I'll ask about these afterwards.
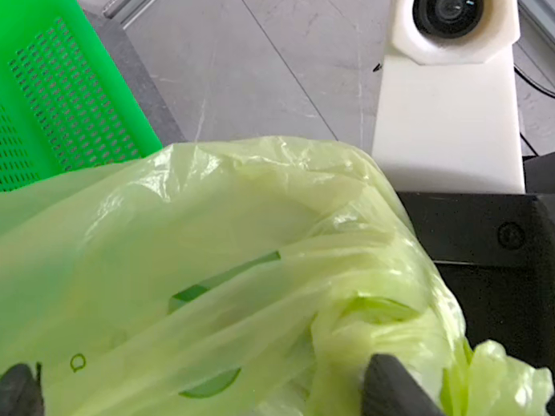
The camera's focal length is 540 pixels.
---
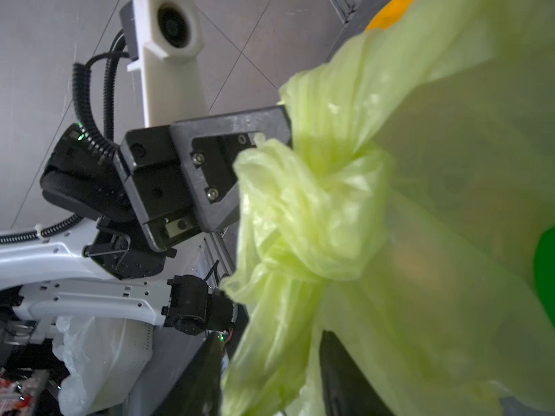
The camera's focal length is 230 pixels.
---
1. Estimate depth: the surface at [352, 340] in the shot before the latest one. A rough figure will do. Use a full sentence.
Looking through the camera, the surface at [352, 340] in the shot before the latest one is about 118 millimeters away.
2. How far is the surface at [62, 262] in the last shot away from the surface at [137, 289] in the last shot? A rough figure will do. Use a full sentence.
distance from the surface at [62, 262] in the last shot to the surface at [137, 289] in the last shot is roughly 144 millimeters
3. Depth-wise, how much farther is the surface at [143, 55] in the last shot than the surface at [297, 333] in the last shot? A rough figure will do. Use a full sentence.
The difference in camera distance, the surface at [143, 55] in the last shot minus the surface at [297, 333] in the last shot, is 68 millimeters.
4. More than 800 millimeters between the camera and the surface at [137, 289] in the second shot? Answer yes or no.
No.
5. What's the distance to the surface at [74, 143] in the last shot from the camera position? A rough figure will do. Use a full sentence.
Looking through the camera, the surface at [74, 143] in the last shot is about 172 millimeters away.
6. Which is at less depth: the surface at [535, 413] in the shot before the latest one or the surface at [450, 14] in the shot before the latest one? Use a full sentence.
Weighing the surface at [535, 413] in the shot before the latest one against the surface at [450, 14] in the shot before the latest one for camera distance, the nearer is the surface at [535, 413] in the shot before the latest one.
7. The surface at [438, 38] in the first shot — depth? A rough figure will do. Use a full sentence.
The surface at [438, 38] in the first shot is at a depth of 170 millimeters.
